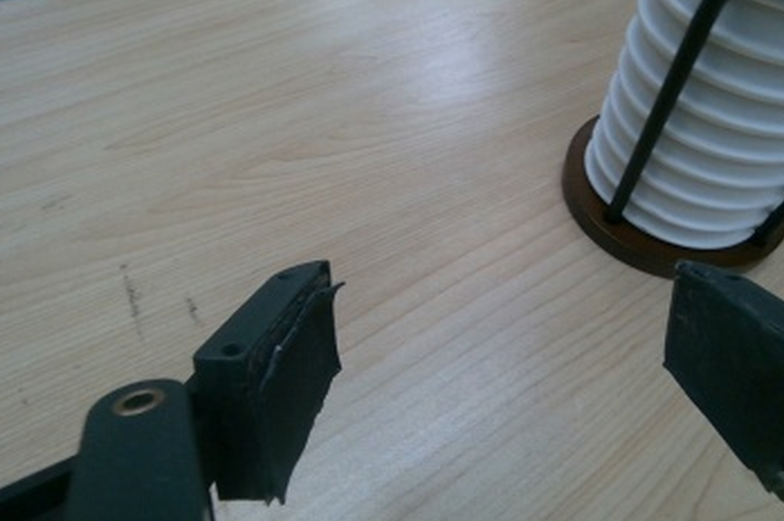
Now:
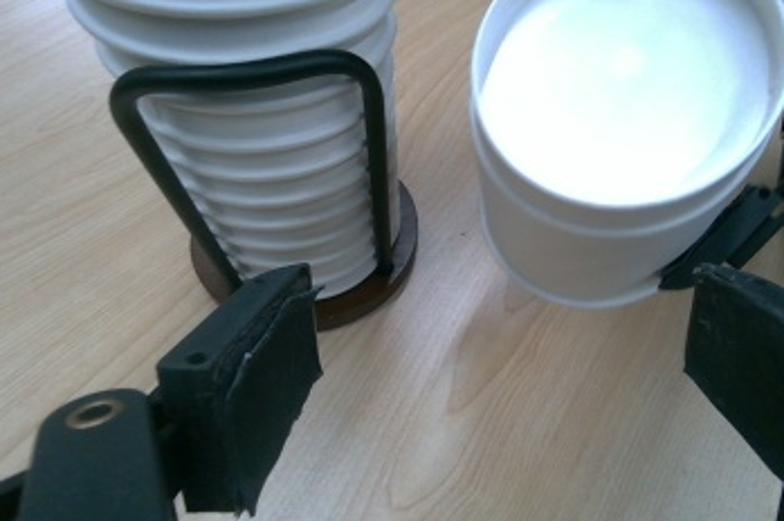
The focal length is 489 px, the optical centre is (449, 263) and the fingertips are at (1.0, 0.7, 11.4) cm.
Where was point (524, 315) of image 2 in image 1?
out of view
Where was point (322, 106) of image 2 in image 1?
out of view
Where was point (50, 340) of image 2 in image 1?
[435, 211]
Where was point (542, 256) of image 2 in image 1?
out of view
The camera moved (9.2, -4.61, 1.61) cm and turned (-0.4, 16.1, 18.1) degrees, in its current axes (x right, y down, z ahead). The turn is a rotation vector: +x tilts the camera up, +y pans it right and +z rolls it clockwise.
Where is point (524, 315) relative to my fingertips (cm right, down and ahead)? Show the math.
Match in image 1: out of view, so can't triangulate
Estimated depth ≈ 23.1 cm
Right of the camera = (x - centre x) × depth / focal length = (524 - 449) × 23.1 / 489 = 3.5 cm
Down from the camera = (y - centre y) × depth / focal length = (315 - 263) × 23.1 / 489 = 2.5 cm
Offset = (right, down, depth) - fingertips = (3.5, 2.5, 23.1) - (1.0, 0.7, 11.4) = (2.5, 1.8, 11.7) cm
Between the fingers? no
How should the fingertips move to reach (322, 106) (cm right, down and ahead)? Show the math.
Match in image 1: out of view, so can't triangulate
Estimated depth ≈ 14.3 cm
Right of the camera = (x - centre x) × depth / focal length = (322 - 449) × 14.3 / 489 = -3.7 cm
Down from the camera = (y - centre y) × depth / focal length = (106 - 263) × 14.3 / 489 = -4.6 cm
Offset = (right, down, depth) - fingertips = (-3.7, -4.6, 14.3) - (1.0, 0.7, 11.4) = (-4.7, -5.3, 2.9) cm
Between the fingers? no
